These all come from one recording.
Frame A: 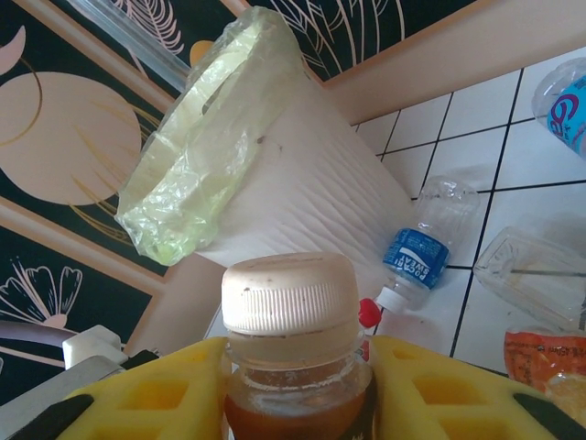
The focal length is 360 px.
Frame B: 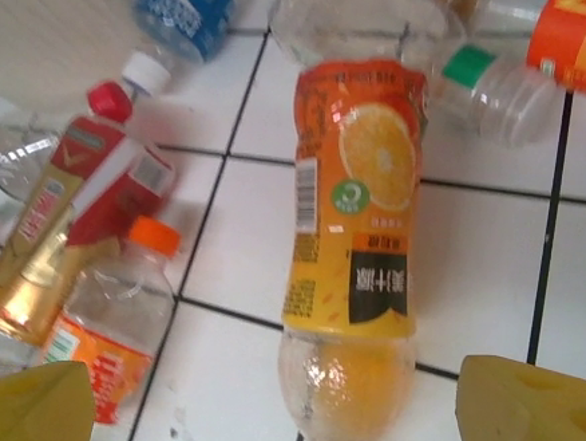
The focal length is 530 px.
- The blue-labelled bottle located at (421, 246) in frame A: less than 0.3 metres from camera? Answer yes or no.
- No.
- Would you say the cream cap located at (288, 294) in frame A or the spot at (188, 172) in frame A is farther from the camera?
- The spot at (188, 172) in frame A.
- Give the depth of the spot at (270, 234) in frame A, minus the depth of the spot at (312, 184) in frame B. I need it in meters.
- 0.117 metres.
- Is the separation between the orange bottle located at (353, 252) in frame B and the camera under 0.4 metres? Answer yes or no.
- Yes.
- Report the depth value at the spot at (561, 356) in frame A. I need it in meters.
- 0.214 metres.
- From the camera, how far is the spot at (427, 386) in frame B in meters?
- 0.271 metres.
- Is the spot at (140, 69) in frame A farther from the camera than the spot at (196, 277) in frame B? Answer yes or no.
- Yes.
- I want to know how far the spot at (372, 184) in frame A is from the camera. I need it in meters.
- 0.415 metres.
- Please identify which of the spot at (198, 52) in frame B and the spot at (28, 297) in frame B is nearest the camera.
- The spot at (28, 297) in frame B.
